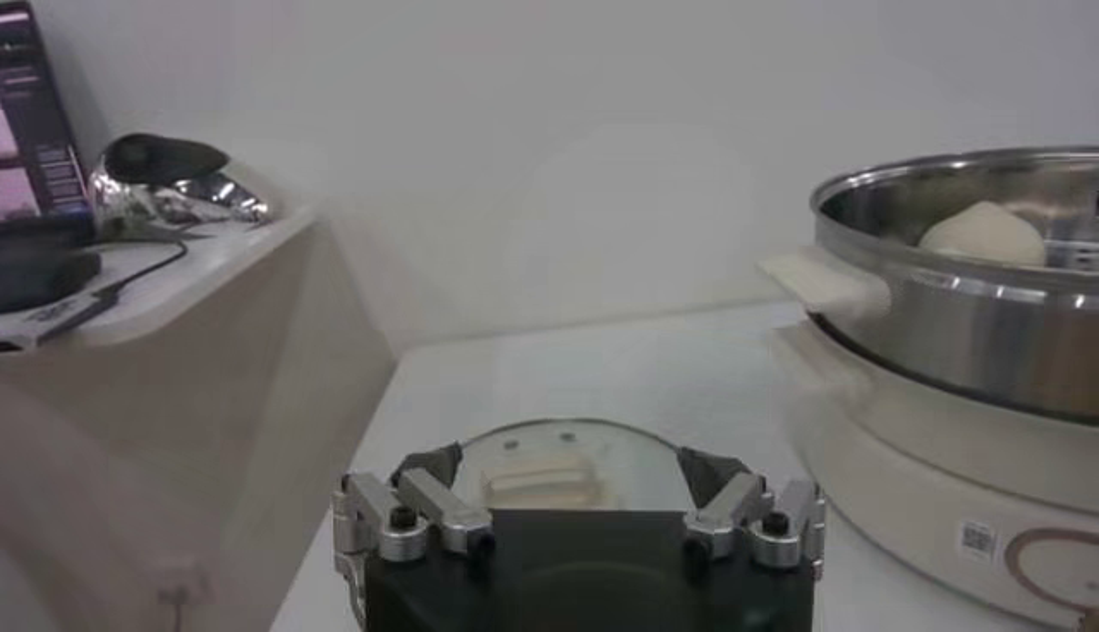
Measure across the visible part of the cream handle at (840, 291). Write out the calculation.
Real span ≈ 7.9 cm
Endpoints: (771, 258), (883, 313)
Apparent span = √((883 − 771)² + (313 − 258)²) = 125 px
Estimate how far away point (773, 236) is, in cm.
70.6
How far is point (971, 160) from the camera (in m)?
0.439
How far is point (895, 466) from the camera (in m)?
0.345
